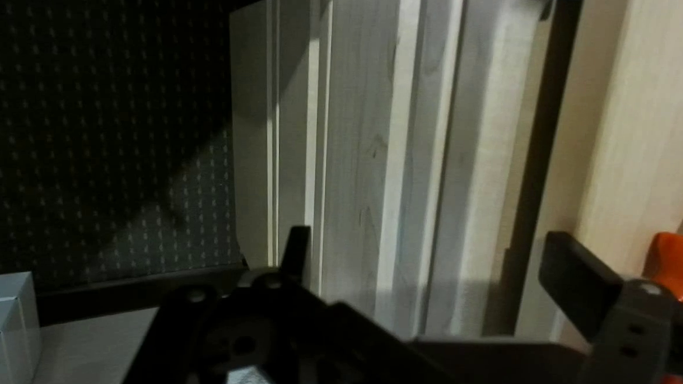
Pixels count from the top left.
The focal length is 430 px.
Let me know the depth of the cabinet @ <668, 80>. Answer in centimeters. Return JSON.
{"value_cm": 14.4}
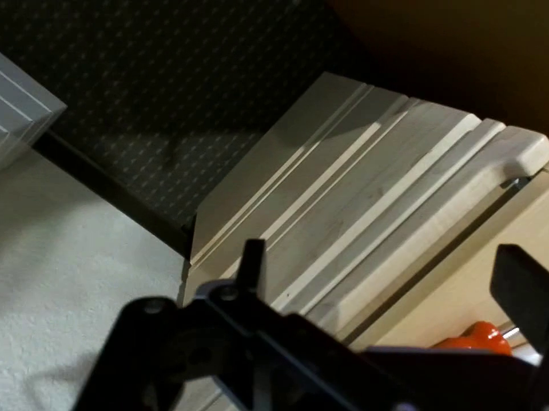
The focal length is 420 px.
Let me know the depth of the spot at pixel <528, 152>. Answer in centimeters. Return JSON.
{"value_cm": 26.9}
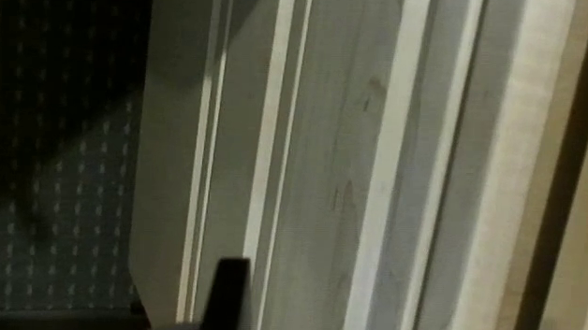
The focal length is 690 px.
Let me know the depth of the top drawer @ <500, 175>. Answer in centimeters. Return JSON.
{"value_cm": 21.7}
